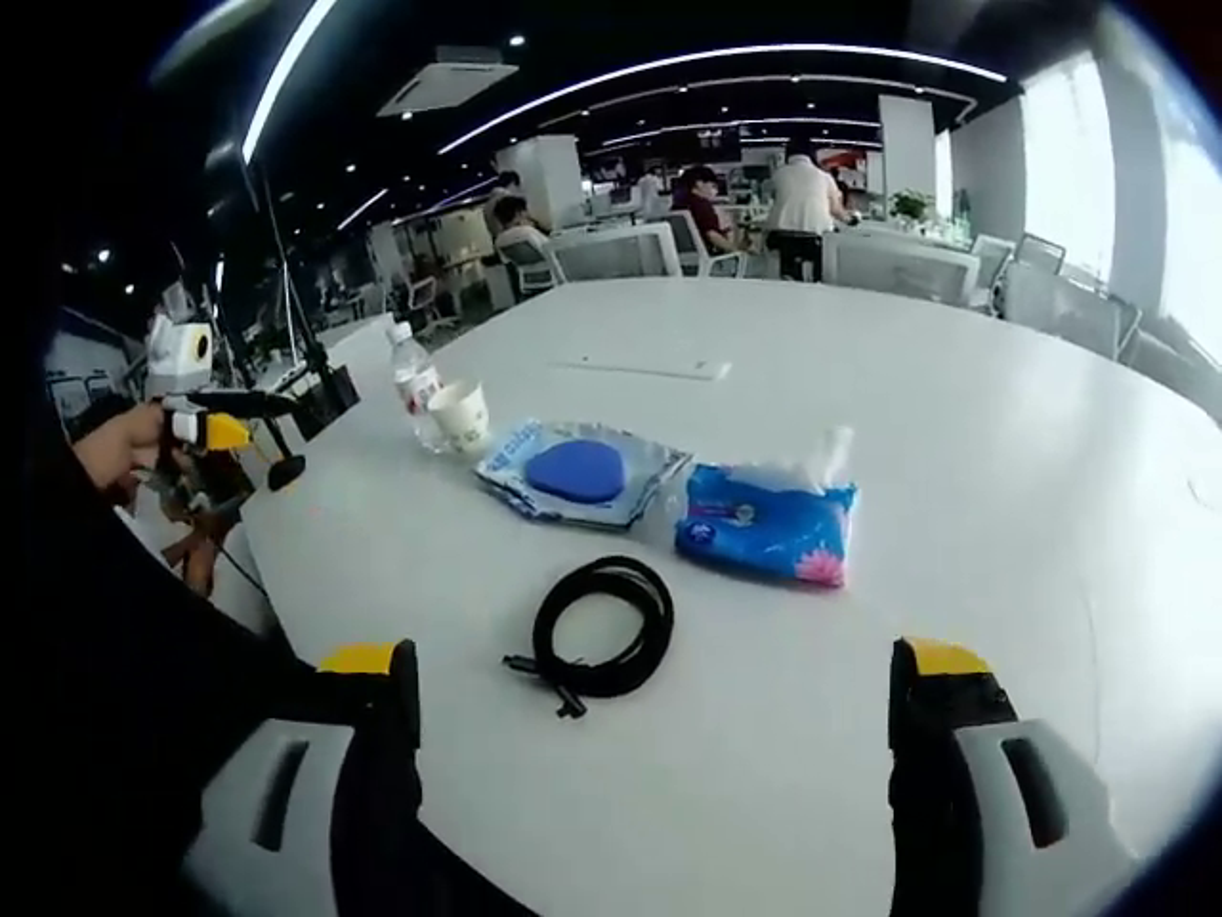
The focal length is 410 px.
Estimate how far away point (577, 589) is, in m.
0.303
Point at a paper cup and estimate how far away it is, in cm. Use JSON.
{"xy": [461, 411], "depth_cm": 43.3}
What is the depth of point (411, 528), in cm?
39.6
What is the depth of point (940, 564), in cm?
26.1
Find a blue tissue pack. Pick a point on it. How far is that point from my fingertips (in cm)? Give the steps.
Where the fingertips would meet: pixel (677, 630), depth ≈ 12.8 cm
Blue tissue pack: pixel (778, 533), depth ≈ 28.5 cm
Forward = object depth - fingertip depth = 28.5 - 12.8 = 15.7 cm
Right of the fingertips ≈ 8.8 cm
Down from the fingertips ≈ -0.5 cm
Total distance = √(forward² + right² + down²) = √(15.7² + 8.8² + (-0.5)²) = 18.0 cm
